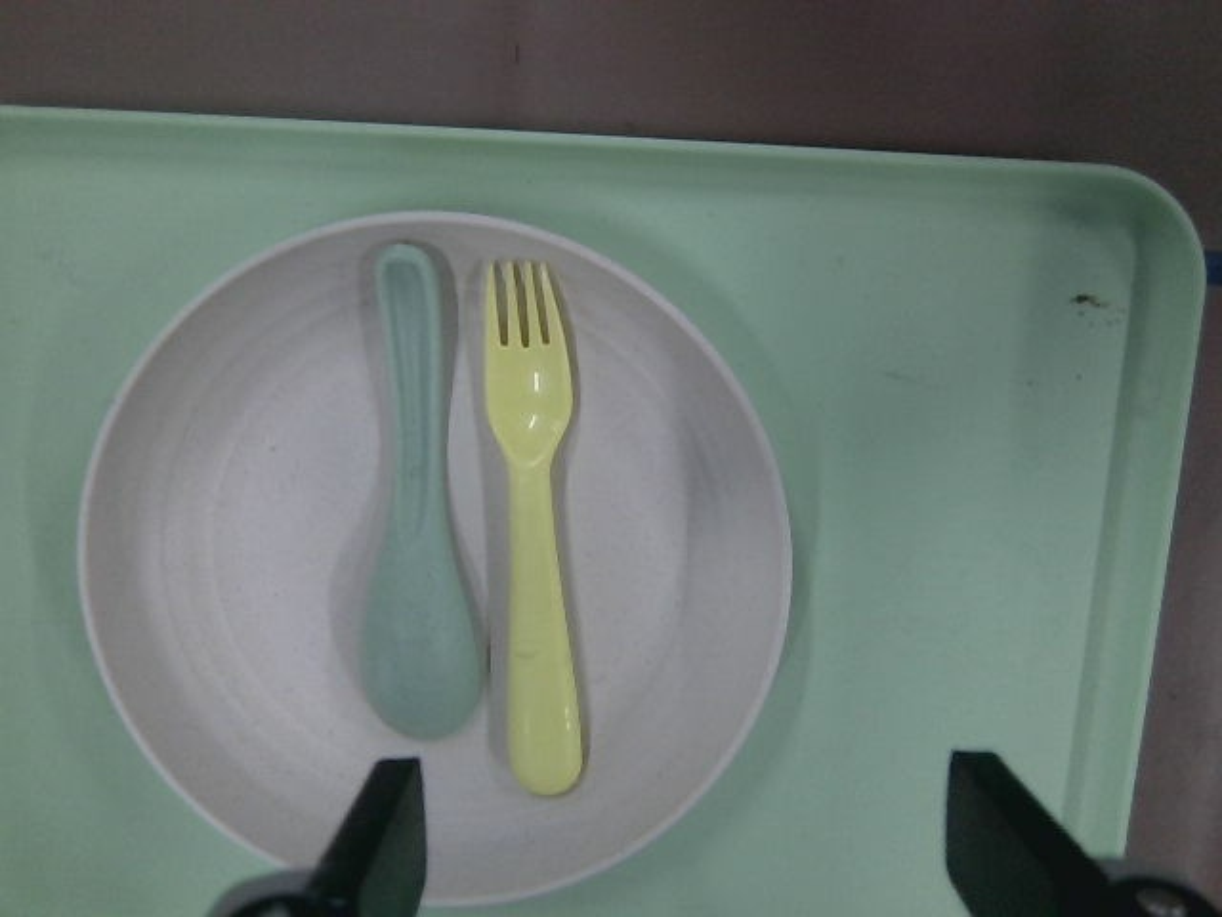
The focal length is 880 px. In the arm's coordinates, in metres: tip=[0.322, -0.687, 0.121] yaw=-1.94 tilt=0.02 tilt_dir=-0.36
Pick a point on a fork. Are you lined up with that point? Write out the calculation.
Fork: at (527, 386)
Going straight down, the gripper lands at: (655, 617)
Error right in the picture: about -0.037 m
Error up in the picture: about 0.073 m
Picture right, in the arm's axes = (cos(yaw), sin(yaw)) = (cos(-1.94), sin(-1.94)) = (-0.361, -0.933)
Picture up, in the arm's axes = (-sin(yaw), cos(yaw)) = (0.933, -0.361)
Move = error right * picture right + error up * picture up = -0.037 * (-0.361, -0.933) + 0.073 * (0.933, -0.361) = (0.081, 0.008) m
New position = tip + move = (0.322, -0.687) + (0.081, 0.008) = (0.403, -0.679) m
Length of the move = sqrt(0.081^2 + 0.008^2) = 0.081 m
Lined up (within 0.02 m)? 0.081 >= 0.02, so no
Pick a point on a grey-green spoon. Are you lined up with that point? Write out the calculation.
Grey-green spoon: at (422, 660)
Going straight down, the gripper lands at: (655, 617)
Error right in the picture: about -0.072 m
Error up in the picture: about -0.012 m
Picture right, in the arm's axes = (cos(yaw), sin(yaw)) = (cos(-1.94), sin(-1.94)) = (-0.361, -0.933)
Picture up, in the arm's axes = (-sin(yaw), cos(yaw)) = (0.933, -0.361)
Move = error right * picture right + error up * picture up = -0.072 * (-0.361, -0.933) + (-0.012) * (0.933, -0.361) = (0.015, 0.072) m
New position = tip + move = (0.322, -0.687) + (0.015, 0.072) = (0.337, -0.615) m
Length of the move = sqrt(0.015^2 + 0.072^2) = 0.074 m
Lined up (within 0.02 m)? 0.074 >= 0.02, so no
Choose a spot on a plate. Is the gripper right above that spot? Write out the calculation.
Plate: at (239, 482)
Going straight down, the gripper lands at: (655, 617)
Error right in the picture: about -0.125 m
Error up in the picture: about 0.045 m
Picture right, in the arm's axes = (cos(yaw), sin(yaw)) = (cos(-1.94), sin(-1.94)) = (-0.361, -0.933)
Picture up, in the arm's axes = (-sin(yaw), cos(yaw)) = (0.933, -0.361)
Move = error right * picture right + error up * picture up = -0.125 * (-0.361, -0.933) + 0.045 * (0.933, -0.361) = (0.087, 0.100) m
New position = tip + move = (0.322, -0.687) + (0.087, 0.100) = (0.409, -0.587) m
Length of the move = sqrt(0.087^2 + 0.100^2) = 0.133 m
Lined up (within 0.02 m)? 0.133 >= 0.02, so no
